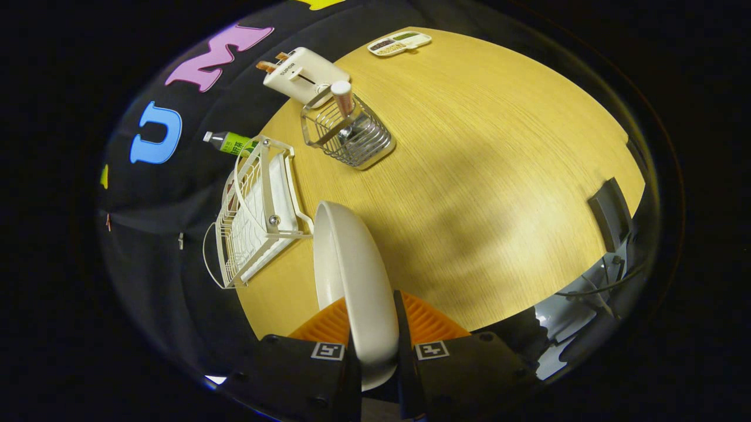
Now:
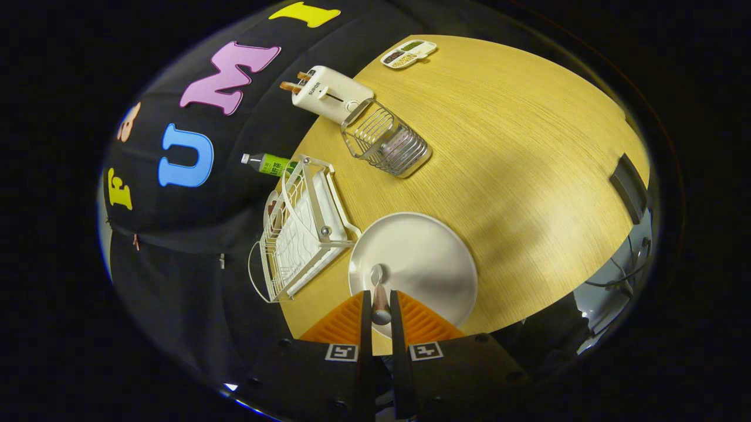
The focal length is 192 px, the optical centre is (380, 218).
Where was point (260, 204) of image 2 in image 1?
[220, 183]
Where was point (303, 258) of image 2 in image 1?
[254, 245]
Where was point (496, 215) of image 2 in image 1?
[453, 221]
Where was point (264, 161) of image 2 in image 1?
[226, 140]
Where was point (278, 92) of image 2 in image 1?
[255, 71]
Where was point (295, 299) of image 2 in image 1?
[249, 286]
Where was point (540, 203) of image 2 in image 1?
[504, 214]
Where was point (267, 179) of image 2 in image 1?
[229, 158]
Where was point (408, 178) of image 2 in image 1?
[366, 170]
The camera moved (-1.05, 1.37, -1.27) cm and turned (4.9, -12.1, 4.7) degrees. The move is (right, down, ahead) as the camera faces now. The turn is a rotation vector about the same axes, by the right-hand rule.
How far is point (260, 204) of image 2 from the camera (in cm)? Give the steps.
Match in image 1: (220, 183)
Lens distortion: too large to triangulate
Estimated depth ≈ 87.1 cm
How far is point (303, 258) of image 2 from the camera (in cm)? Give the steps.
Match in image 1: (254, 245)
Lens distortion: too large to triangulate
Estimated depth ≈ 45.4 cm
